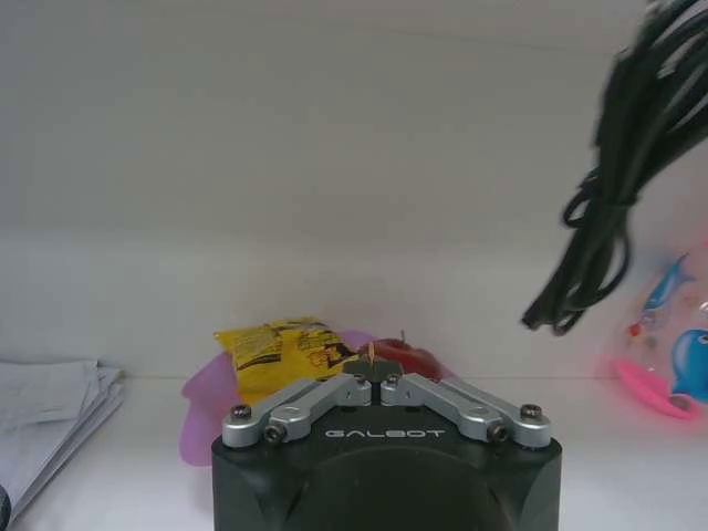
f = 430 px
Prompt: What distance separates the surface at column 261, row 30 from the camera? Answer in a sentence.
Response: It's about 37.3 cm away.

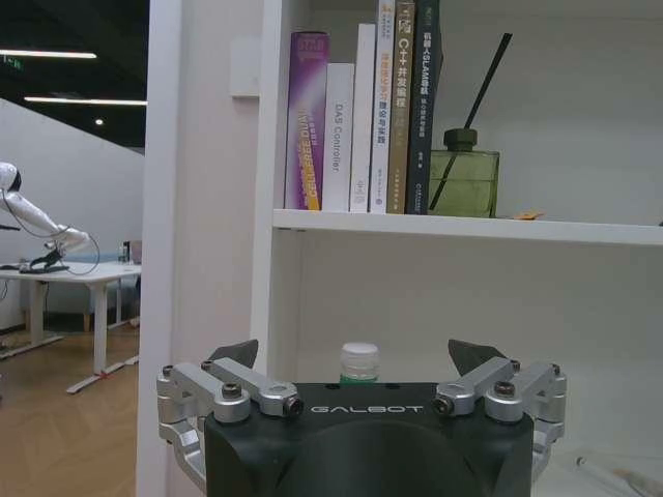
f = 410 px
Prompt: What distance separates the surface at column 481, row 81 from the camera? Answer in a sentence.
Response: It's about 61.5 cm away.

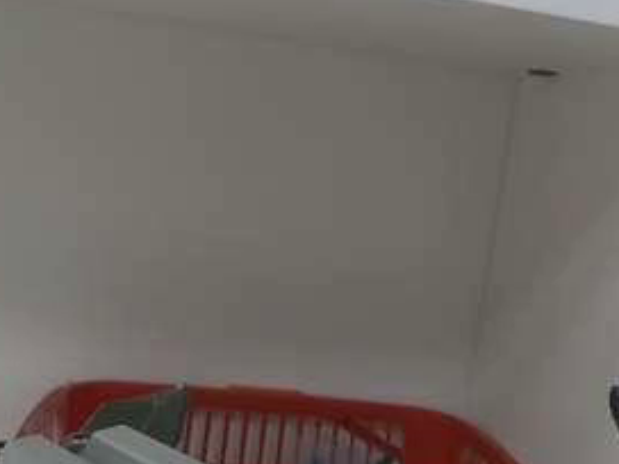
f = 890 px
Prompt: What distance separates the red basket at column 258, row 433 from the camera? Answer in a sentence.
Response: It's about 53.5 cm away.

